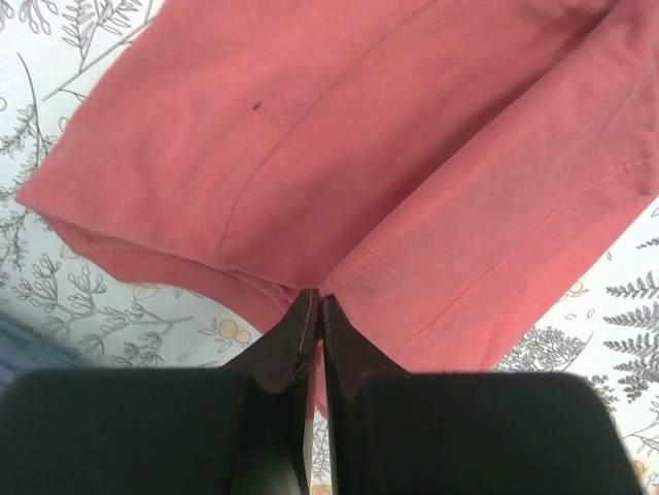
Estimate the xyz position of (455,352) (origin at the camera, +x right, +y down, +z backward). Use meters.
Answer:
(0.075, 0.056, -0.225)

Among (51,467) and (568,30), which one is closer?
(51,467)

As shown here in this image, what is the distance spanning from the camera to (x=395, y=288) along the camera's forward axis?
0.569 ft

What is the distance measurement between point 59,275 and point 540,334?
28.5 cm

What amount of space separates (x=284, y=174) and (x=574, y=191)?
0.143 meters

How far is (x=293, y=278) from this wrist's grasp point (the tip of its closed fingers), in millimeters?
68

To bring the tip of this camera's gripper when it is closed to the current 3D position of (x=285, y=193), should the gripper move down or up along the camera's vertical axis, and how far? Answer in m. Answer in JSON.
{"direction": "up", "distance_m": 0.047}

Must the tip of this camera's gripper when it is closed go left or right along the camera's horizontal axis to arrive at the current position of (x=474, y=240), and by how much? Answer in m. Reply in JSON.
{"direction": "right", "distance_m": 0.070}

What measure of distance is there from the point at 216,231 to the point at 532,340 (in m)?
0.198

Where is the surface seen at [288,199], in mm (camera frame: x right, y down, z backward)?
(-16, -26, -202)

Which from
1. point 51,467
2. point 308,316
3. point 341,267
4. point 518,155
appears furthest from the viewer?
point 518,155

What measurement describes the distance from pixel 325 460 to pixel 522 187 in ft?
0.519

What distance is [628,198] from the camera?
8.10 inches

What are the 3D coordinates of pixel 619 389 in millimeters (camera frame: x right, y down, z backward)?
(194, 90, -259)

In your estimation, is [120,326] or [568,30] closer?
[568,30]

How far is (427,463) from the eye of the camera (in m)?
0.029

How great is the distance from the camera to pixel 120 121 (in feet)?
0.611

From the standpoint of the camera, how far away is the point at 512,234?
0.640ft

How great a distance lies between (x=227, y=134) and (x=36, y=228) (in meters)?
0.121

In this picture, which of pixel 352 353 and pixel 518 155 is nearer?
pixel 352 353

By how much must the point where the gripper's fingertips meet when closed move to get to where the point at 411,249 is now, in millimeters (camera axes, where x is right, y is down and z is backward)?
(37, -19, -11)

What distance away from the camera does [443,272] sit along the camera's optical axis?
7.28 inches

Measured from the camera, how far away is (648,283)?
0.234 m

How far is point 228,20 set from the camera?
17.6cm

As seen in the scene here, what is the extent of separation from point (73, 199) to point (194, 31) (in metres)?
0.094

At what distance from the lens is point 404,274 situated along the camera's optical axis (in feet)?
0.556

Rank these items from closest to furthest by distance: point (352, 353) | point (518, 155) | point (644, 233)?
1. point (352, 353)
2. point (518, 155)
3. point (644, 233)
